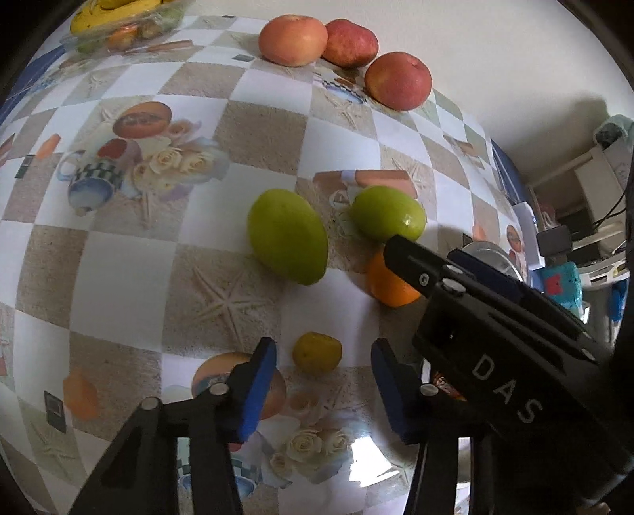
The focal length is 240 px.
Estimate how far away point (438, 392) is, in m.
0.071
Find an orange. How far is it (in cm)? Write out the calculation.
Location: (386, 287)
Edges: (369, 262), (405, 304)
Size in the image = √((405 − 369)² + (304 − 262)²) = 55 px
Real size ≈ 3.6 cm
Depth = focal length × real size / size in the image = 240 × 3.6 / 55 = 15.7 cm
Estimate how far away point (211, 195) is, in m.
0.136
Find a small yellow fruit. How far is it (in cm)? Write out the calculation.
Location: (317, 353)
Edges: (294, 346), (339, 361)
Size in the image = √((339 − 294)² + (361 − 346)²) = 47 px
Real size ≈ 2.6 cm
Depth = focal length × real size / size in the image = 240 × 2.6 / 47 = 13.3 cm
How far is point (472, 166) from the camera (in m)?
0.276
